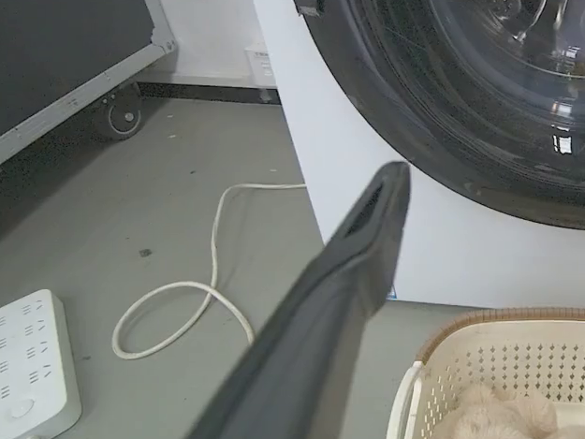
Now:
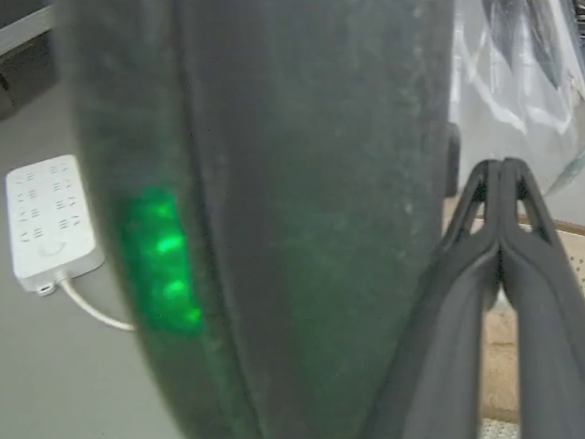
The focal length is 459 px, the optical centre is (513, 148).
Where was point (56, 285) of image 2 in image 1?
out of view
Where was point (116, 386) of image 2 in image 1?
out of view
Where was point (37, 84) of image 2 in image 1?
[21, 209]
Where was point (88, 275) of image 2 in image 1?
out of view
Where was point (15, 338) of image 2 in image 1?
out of view
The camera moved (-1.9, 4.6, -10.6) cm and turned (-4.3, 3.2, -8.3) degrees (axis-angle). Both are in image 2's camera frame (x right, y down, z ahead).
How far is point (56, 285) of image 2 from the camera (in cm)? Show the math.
Same point in image 1: out of view, so can't triangulate
Depth ~ 56.3 cm
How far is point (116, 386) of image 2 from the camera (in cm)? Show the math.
Same point in image 1: out of view, so can't triangulate
Depth ~ 49.1 cm
